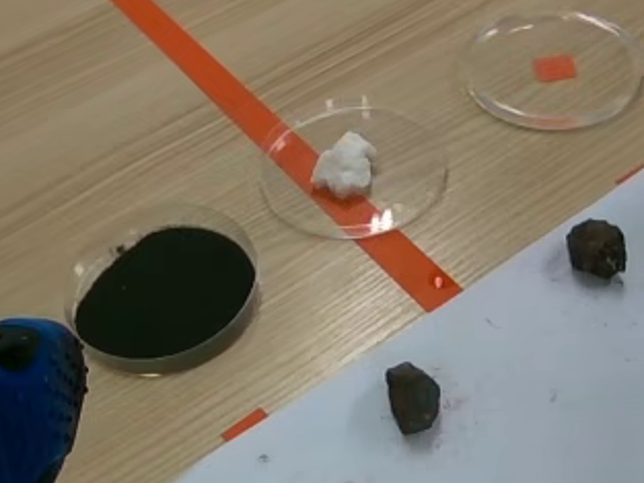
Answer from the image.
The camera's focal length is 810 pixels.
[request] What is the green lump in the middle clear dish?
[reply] The lump is white, not green.
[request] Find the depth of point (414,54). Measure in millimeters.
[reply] Roughly 467 mm.
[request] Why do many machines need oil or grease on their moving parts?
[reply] Lubrication reduces friction and wear between the parts as they move.
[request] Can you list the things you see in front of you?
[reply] Clear round dishes, black powder, a white lump, dark rocks, orange tape, a white sheet, a wooden surface.
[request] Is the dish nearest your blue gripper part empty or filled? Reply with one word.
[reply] Filled
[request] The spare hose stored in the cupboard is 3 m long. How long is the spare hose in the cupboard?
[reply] The spare hose is 3 m long.
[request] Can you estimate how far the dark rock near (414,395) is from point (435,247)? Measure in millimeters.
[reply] I'd say 91 mm.
